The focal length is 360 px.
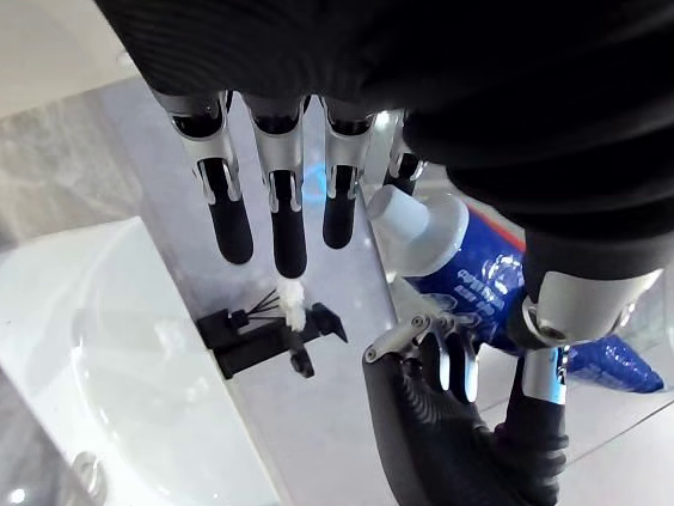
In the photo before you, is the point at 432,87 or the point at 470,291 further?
the point at 470,291

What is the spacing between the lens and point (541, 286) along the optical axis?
9.7 centimetres

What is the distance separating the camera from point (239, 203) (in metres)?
0.142

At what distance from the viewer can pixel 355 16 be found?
53mm

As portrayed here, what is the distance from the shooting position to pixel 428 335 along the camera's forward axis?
0.608ft

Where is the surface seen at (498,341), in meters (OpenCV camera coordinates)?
(0.076, 0.042, 0.165)

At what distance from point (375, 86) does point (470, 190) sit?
0.96 inches

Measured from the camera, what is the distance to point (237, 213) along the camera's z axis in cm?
14.4

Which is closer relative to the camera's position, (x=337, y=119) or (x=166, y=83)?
(x=166, y=83)

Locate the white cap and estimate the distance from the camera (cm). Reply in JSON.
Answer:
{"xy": [423, 221], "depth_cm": 15.2}

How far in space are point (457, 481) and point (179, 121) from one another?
6.38 inches

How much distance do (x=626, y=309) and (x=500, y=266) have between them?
0.059 metres

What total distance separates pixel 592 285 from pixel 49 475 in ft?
1.123

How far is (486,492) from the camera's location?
0.138 m

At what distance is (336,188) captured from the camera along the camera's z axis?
0.480 feet

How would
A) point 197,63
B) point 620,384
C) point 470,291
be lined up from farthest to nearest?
1. point 620,384
2. point 470,291
3. point 197,63

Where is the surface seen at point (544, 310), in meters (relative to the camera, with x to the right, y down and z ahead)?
(0.062, 0.017, 0.105)

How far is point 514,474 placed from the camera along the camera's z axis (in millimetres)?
139
